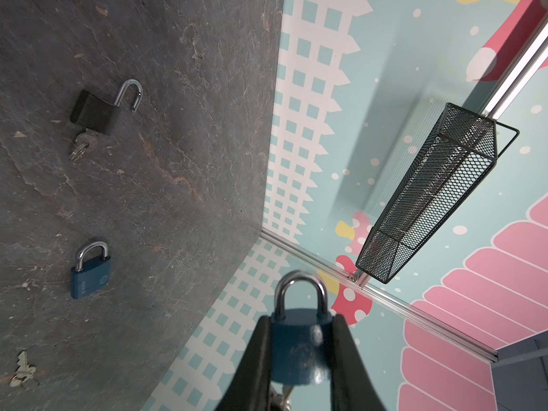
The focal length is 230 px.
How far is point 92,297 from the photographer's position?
32.3cm

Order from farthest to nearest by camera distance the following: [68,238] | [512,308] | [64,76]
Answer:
1. [512,308]
2. [68,238]
3. [64,76]

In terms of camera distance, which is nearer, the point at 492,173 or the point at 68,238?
the point at 68,238

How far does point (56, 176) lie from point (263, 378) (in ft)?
0.843

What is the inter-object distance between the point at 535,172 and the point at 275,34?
0.579 m

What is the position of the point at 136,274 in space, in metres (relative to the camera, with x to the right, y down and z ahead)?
(-0.208, 0.098, 0.379)

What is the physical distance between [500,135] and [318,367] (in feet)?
1.677

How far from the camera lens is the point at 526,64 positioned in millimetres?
308

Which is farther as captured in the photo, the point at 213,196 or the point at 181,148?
the point at 213,196

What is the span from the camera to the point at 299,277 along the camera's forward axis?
0.302 ft

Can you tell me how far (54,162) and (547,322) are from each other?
110.3 centimetres

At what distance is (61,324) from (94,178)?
17.4 cm

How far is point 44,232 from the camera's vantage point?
0.239 meters

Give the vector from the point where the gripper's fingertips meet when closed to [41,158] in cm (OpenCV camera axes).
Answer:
(-20.1, -8.5, 11.7)

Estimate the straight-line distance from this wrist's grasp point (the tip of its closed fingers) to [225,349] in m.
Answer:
0.748

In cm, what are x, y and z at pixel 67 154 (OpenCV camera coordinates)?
(-18.5, -4.3, 22.7)

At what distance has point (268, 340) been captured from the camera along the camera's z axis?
0.086m

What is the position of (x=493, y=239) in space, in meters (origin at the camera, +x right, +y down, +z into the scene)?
(0.560, 0.083, 0.531)

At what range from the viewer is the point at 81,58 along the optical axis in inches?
8.03

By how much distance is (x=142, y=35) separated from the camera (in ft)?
0.774

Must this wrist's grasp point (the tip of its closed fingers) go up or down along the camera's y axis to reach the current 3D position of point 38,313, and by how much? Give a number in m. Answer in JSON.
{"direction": "down", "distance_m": 0.057}

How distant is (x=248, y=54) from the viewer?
0.389 meters

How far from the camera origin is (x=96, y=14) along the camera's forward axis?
0.655 ft

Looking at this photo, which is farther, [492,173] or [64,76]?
[492,173]

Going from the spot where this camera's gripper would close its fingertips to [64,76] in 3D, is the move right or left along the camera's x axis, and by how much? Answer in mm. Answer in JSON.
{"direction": "left", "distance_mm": 176}

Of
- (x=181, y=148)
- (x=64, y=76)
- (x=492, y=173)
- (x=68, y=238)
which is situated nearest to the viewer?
(x=64, y=76)

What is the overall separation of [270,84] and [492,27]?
39.7cm
